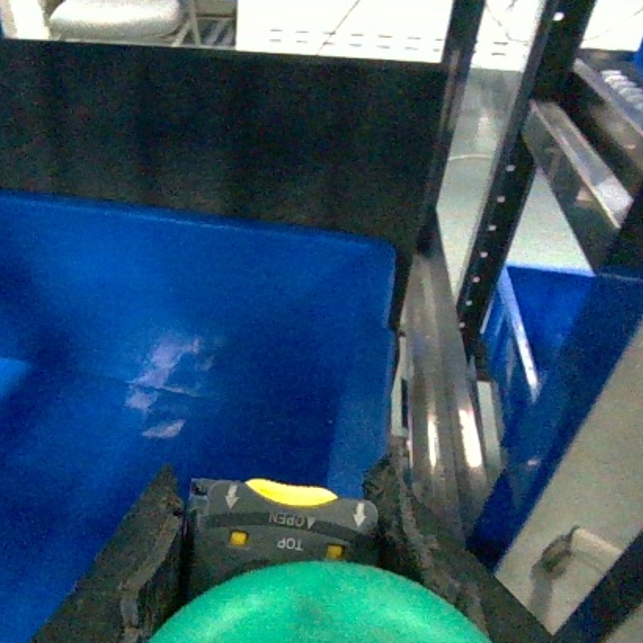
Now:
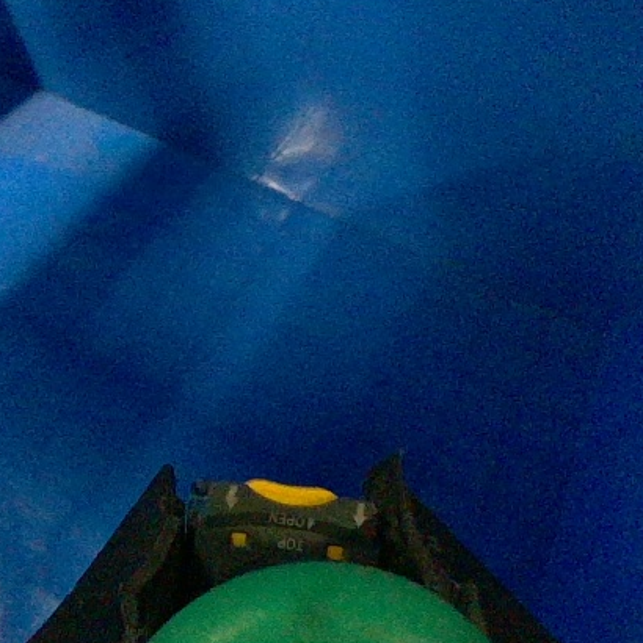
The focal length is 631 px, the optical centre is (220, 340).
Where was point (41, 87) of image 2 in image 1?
out of view
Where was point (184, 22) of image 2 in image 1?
[35, 288]
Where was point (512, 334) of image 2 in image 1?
[272, 431]
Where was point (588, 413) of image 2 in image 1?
[321, 465]
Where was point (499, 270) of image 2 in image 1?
[258, 395]
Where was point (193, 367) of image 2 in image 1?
[72, 495]
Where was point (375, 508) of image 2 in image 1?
on the gripper
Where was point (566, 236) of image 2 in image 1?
[281, 365]
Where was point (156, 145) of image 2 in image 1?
[28, 366]
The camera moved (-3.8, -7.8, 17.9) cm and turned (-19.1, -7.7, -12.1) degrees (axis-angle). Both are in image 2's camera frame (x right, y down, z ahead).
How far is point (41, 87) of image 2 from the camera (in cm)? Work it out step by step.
Same point in image 1: out of view, so can't triangulate
Depth by eye ≈ 43.2 cm
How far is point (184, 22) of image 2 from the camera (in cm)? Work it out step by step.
Same point in image 1: (35, 288)
Lens distortion: small
With the camera's turn undone = (35, 288) rotated by (19.1, 7.7, 12.1) degrees = (150, 35)
Parallax in x = 150 - 184 = -34 px
Pixels from centre = 150 - 220 = -70 px
Depth = (focal length × move right - pixels from centre × move ahead) / parallax = (631 × (-3.8) - (-70) × 17.9) / (-34) = (-2397.8 - (-1253)) / (-34) = -1144.8 / (-34) = 33.7 cm
